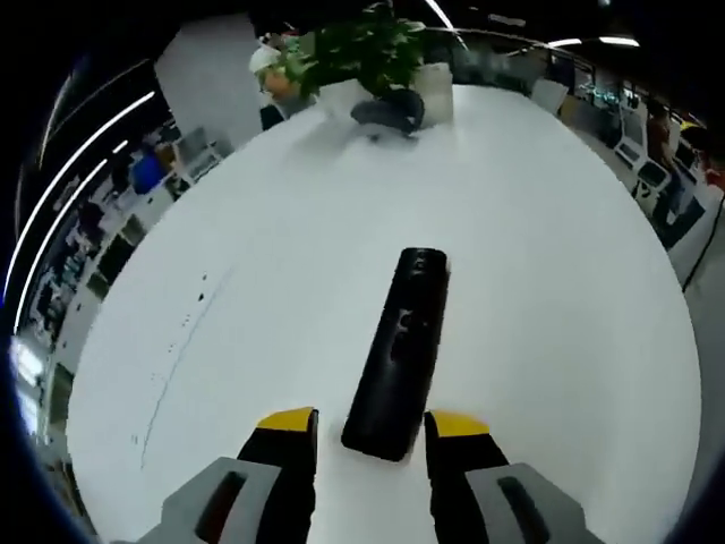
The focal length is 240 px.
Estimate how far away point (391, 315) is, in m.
0.160
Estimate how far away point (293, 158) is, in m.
0.424
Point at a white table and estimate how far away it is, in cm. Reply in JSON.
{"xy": [566, 340], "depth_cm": 13.2}
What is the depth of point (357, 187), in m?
0.288
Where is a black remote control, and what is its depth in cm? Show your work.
Pixel: (401, 351)
Edge pixels: (372, 342), (434, 362)
Apparent size = √((434 - 372)² + (362 - 342)²) = 65 px
True size ≈ 4.1 cm
Distance from the camera = focal length · true size / apparent size = 240 · 4.1 / 65 = 15.1 cm
